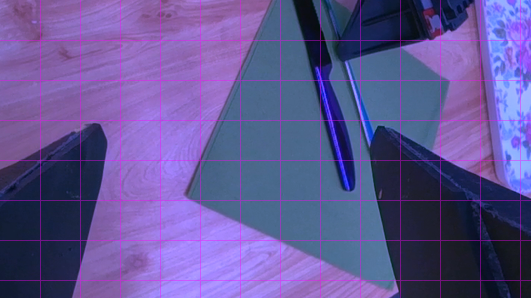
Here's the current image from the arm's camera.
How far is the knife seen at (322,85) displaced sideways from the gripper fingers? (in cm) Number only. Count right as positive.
6.6
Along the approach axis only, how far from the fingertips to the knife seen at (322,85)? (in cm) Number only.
16.7
